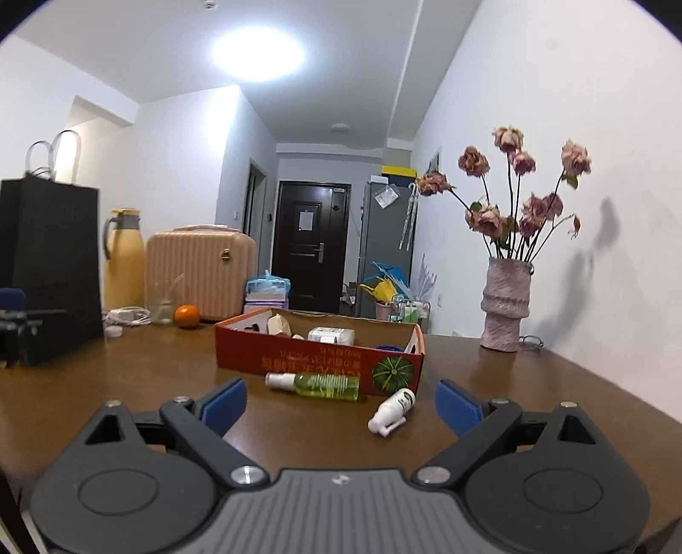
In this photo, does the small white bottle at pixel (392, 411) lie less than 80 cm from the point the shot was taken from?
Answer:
Yes
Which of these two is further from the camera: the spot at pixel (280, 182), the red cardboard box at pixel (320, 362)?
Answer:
The spot at pixel (280, 182)
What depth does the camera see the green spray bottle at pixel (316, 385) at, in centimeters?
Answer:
42.2 cm
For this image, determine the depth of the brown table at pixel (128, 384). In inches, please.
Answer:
14.6 in
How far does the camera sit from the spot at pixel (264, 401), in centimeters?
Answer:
39.6 cm
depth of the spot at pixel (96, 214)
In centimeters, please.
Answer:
51.8 cm
